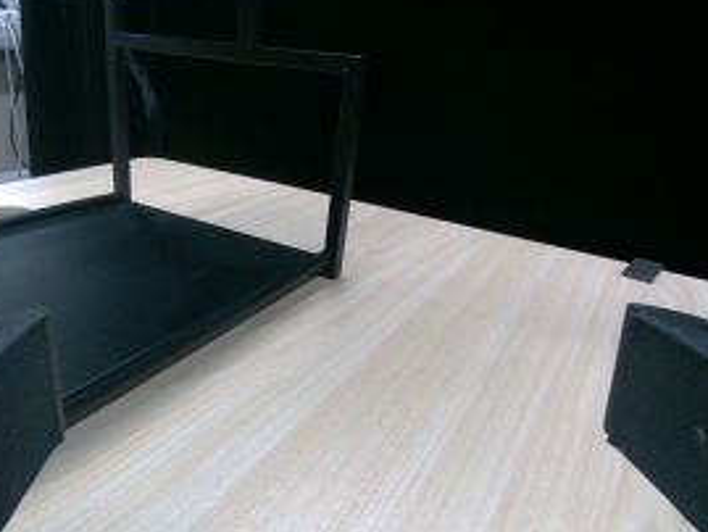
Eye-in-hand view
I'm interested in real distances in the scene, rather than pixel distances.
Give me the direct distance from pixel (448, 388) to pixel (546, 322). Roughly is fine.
I'd say 11 cm.
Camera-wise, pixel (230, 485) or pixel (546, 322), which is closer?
It's pixel (230, 485).
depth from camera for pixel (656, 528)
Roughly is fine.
Approximately 21 cm.
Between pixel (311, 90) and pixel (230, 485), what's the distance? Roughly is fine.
Straight line: 108 cm.
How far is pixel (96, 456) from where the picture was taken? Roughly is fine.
About 20 cm from the camera.
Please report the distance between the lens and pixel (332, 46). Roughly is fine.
I'd estimate 117 cm.
